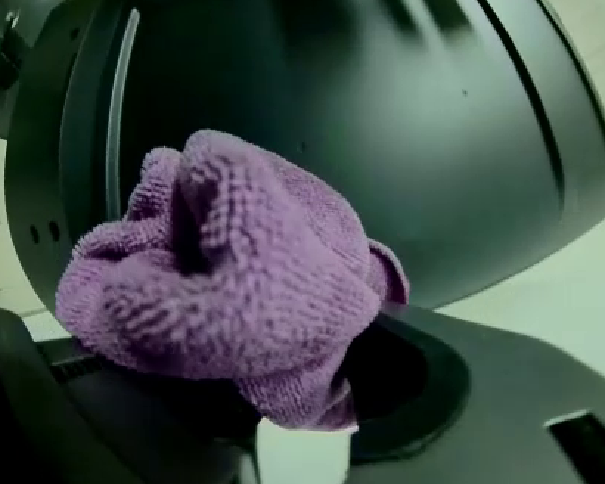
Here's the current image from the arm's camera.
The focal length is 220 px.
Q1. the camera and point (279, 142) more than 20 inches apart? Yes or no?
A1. No.

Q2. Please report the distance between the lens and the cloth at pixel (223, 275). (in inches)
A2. 2.3

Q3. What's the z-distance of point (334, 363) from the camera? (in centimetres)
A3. 8.1

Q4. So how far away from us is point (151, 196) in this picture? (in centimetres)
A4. 6.6

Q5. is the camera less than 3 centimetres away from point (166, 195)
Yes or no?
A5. No.

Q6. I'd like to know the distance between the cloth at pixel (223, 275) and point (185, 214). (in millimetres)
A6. 23

